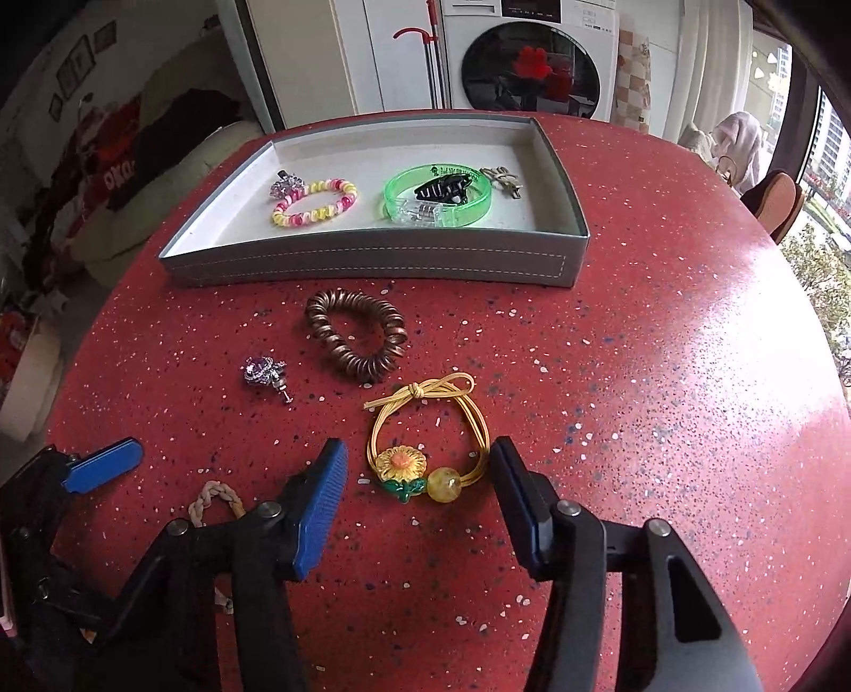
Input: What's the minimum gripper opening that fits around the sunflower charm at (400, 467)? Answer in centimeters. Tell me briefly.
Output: The sunflower charm at (400, 467) measures 1.9 centimeters across.
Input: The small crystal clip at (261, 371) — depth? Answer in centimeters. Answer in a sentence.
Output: From where the picture was taken, the small crystal clip at (261, 371) is about 15.1 centimeters away.
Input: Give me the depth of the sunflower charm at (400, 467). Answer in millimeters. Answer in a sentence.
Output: The sunflower charm at (400, 467) appears at a camera distance of 121 millimeters.
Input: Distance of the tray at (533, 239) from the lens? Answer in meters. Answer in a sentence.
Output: The z-distance from the camera to the tray at (533, 239) is 0.141 meters.
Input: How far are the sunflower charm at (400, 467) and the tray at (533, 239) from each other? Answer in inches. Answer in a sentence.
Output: The distance from the sunflower charm at (400, 467) to the tray at (533, 239) is 4.6 inches.
